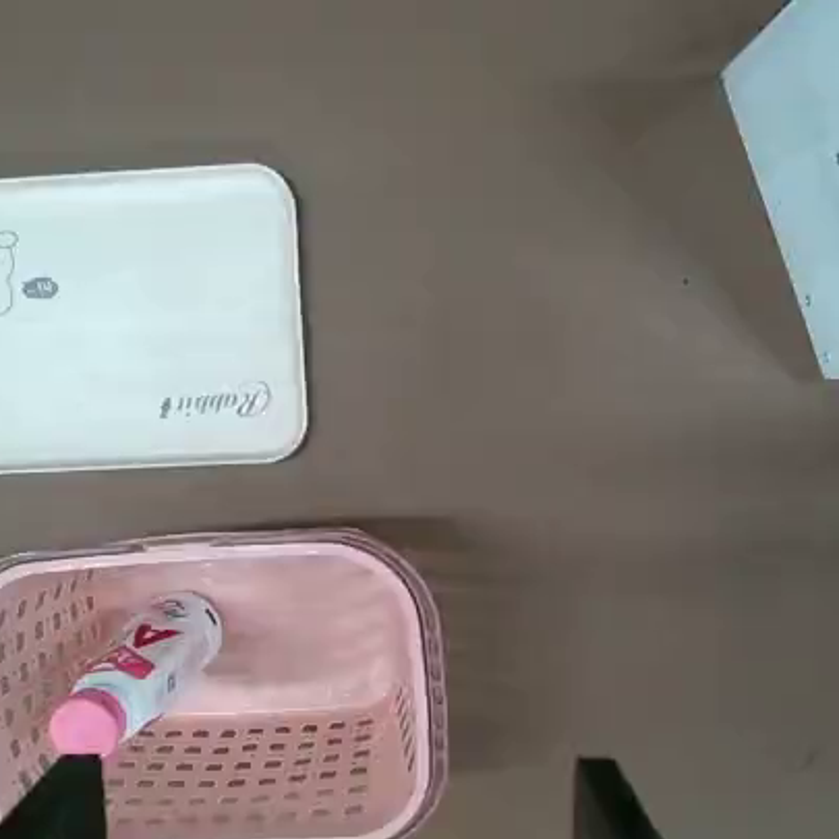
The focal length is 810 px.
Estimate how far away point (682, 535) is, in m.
0.625
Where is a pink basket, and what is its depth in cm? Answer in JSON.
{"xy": [307, 740], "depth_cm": 61.6}
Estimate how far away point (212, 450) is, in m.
0.628
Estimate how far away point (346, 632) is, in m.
0.642
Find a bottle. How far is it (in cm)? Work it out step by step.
Pixel: (168, 643)
Edges: (107, 651), (168, 707)
Size in the image = √((168 - 107)² + (707 - 651)²) = 83 px
Real size ≈ 5.3 cm
Distance = focal length · real size / size in the image = 810 · 5.3 / 83 = 51.7 cm
